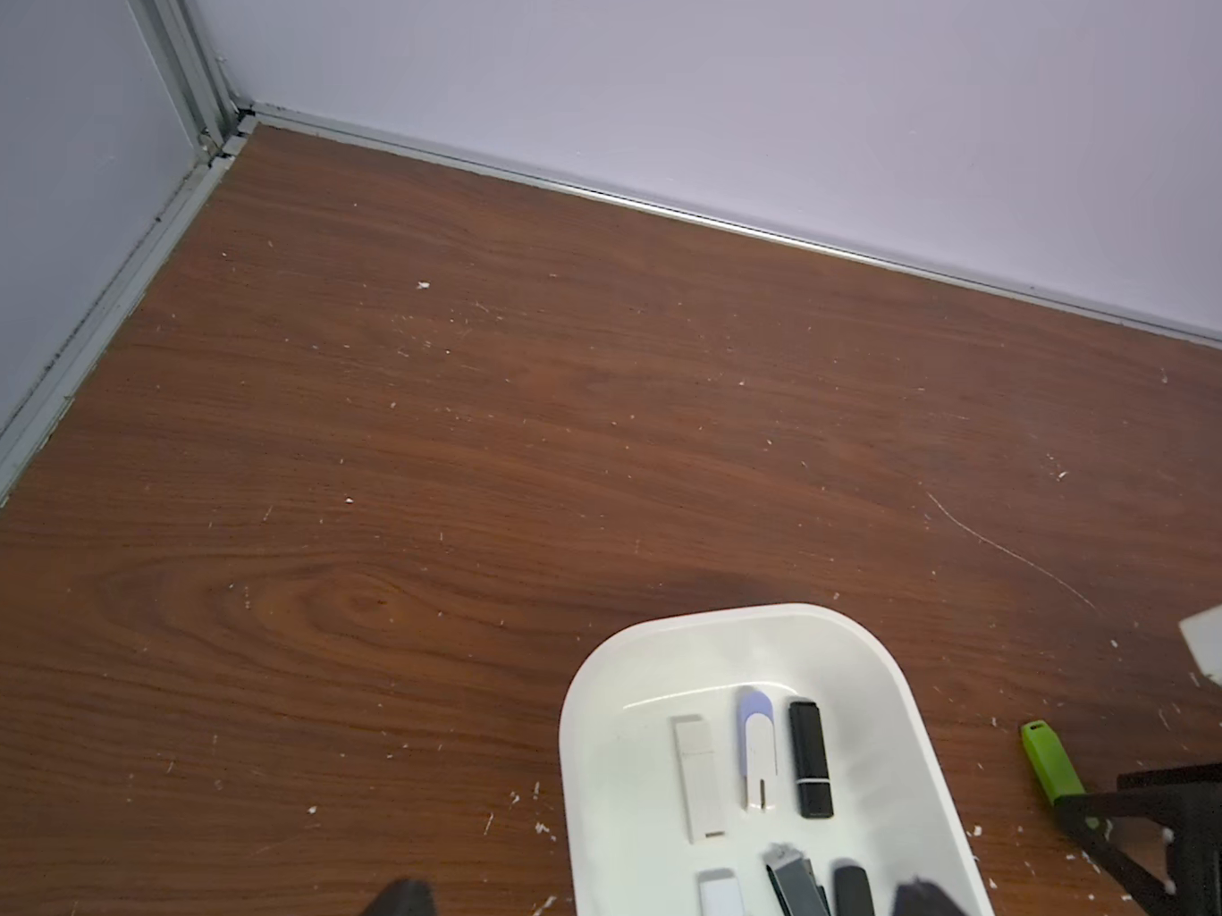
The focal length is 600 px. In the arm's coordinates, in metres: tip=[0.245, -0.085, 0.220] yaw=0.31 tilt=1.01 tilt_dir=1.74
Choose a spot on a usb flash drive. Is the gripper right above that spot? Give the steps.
Usb flash drive: pixel (758, 750)
Going straight down, the gripper lands at: (582, 901)
Error right in the image ≈ 0.092 m
Error up in the image ≈ 0.064 m
Image right, in the arm's axes = (cos(yaw), sin(yaw)) = (cos(0.31), sin(0.31)) = (0.952, 0.305)
Image up, in the arm's axes = (-sin(yaw), cos(yaw)) = (-0.305, 0.952)
Move = error right × image right + error up × image up = 0.092 × (0.952, 0.305) + 0.064 × (-0.305, 0.952) = (0.068, 0.089) m
New position = tip + move = (0.245, -0.085) + (0.068, 0.089) = (0.313, 0.004) m
Length of the move = √(0.068² + 0.089²) = 0.112 m
Lined up (within 0.02 m)? 0.112 ≥ 0.02, so no
